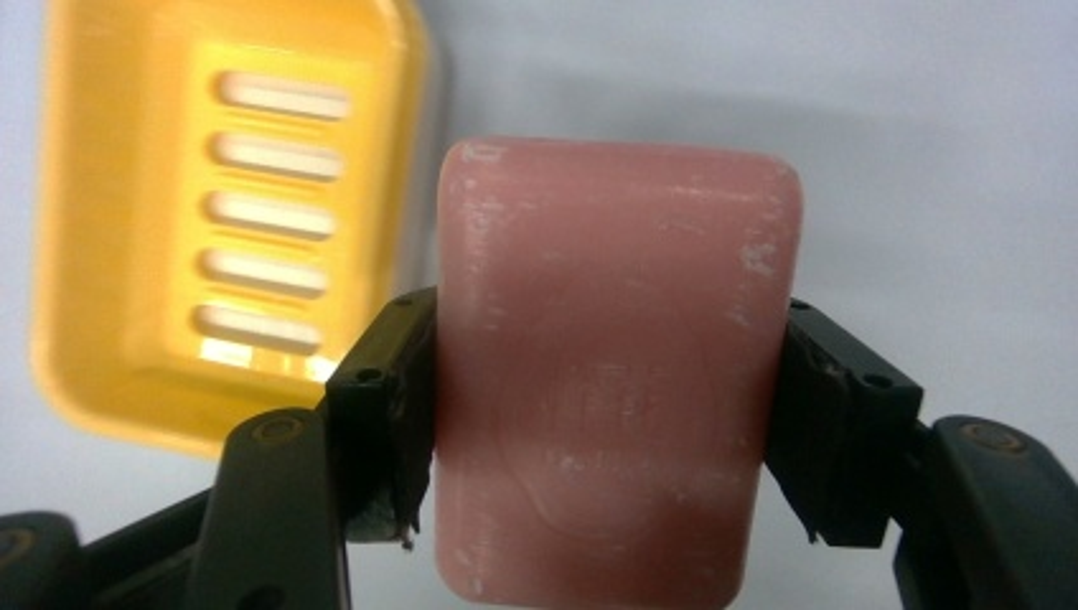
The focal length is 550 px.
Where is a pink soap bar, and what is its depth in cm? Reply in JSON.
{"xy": [619, 245], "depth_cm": 6.4}
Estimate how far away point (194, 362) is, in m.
0.164
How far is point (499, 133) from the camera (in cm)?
16.1
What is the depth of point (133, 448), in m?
0.186
